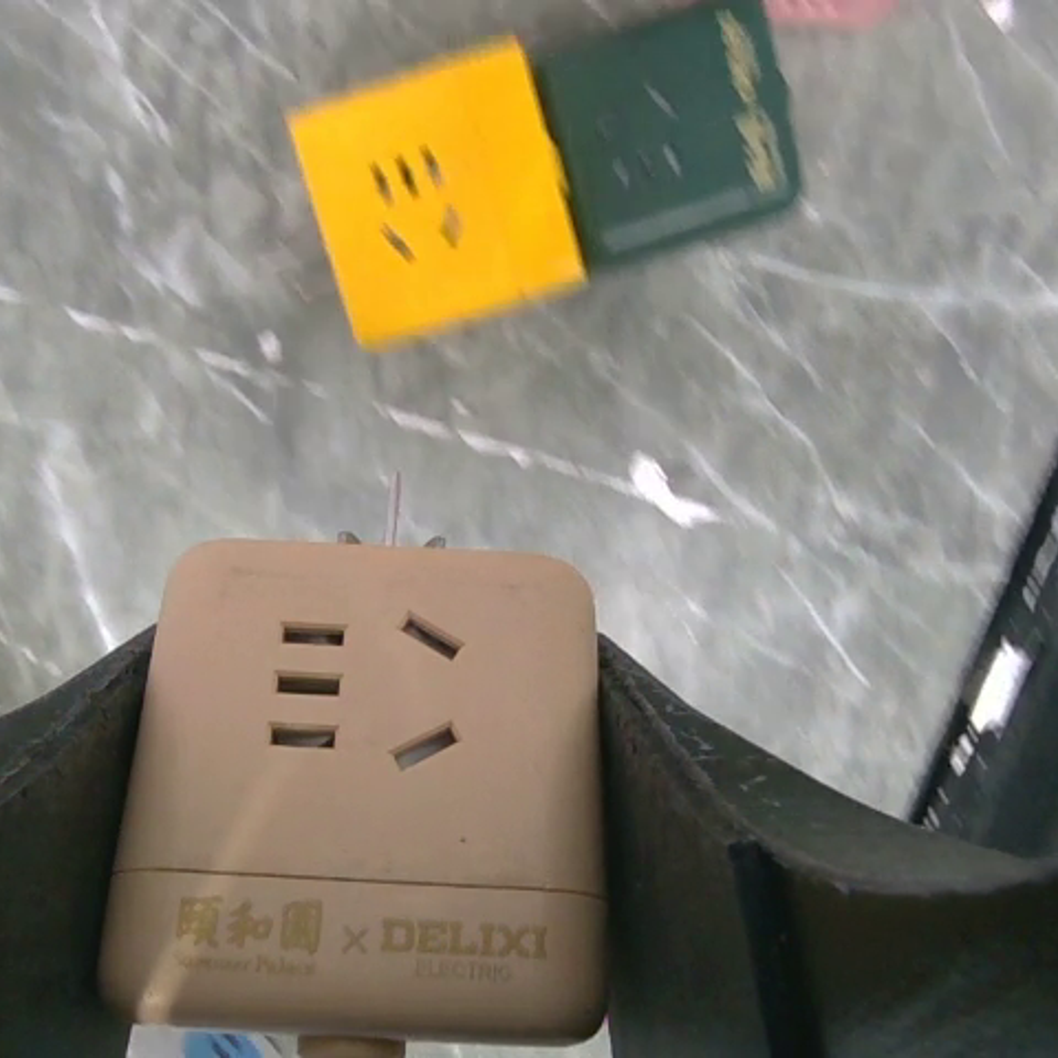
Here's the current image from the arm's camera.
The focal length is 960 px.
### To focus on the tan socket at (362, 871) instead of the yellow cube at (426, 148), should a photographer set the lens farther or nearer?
Nearer

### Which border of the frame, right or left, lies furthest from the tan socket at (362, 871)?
Right

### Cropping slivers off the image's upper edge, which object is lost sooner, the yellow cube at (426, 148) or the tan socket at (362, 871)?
The yellow cube

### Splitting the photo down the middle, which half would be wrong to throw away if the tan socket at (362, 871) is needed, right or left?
Left

